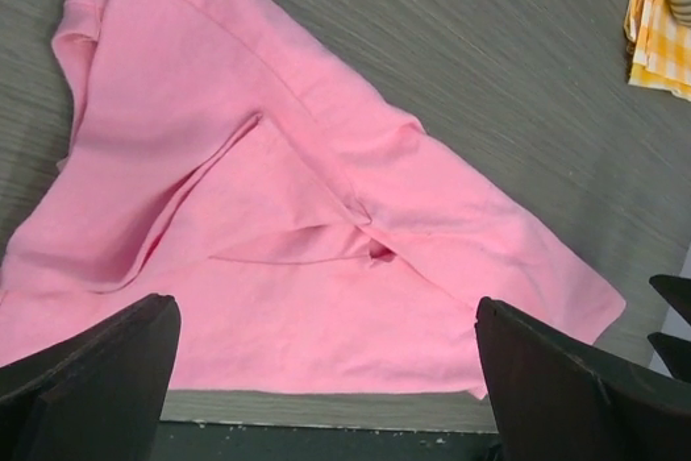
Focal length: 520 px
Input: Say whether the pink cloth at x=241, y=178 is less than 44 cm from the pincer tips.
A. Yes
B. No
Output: A. Yes
